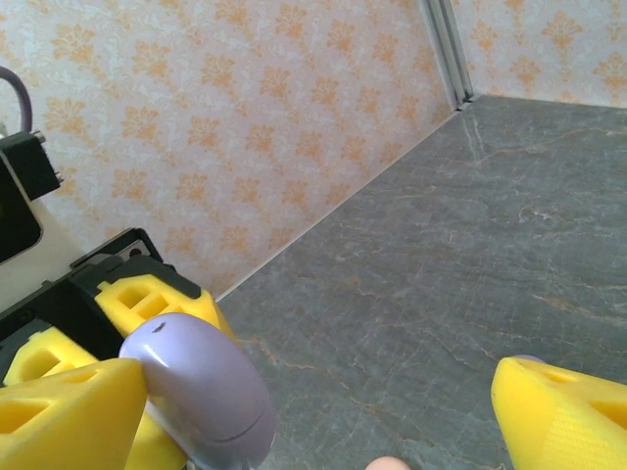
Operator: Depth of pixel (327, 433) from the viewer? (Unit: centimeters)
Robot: 38.5 cm.
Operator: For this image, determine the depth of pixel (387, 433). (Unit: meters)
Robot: 0.357 m.
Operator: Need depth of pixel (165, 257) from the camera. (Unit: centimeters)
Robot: 66.4 cm.
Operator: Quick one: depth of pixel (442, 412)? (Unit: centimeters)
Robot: 34.7 cm.
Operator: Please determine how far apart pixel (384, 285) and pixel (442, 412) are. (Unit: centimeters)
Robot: 17.8 cm.
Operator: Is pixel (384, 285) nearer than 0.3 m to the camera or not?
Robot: Nope.
